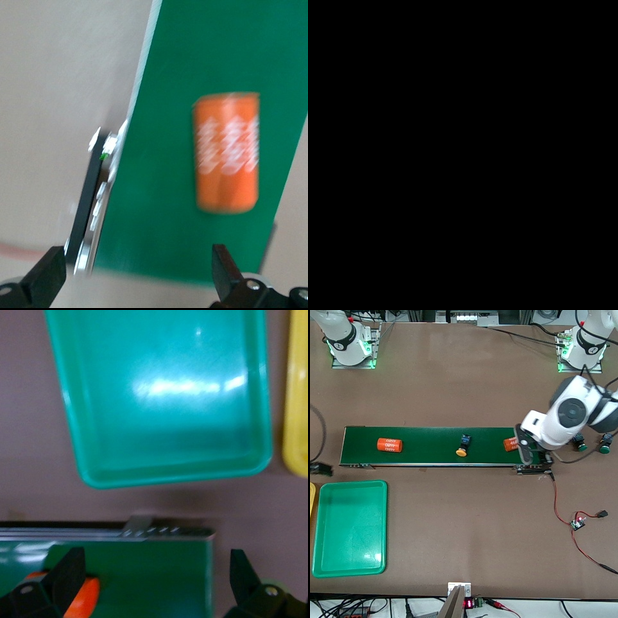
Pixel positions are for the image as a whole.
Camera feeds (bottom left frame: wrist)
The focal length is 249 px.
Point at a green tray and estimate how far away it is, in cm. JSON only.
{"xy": [167, 392], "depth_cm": 32.2}
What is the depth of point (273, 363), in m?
0.300
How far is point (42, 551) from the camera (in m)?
0.314
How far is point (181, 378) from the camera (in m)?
0.316
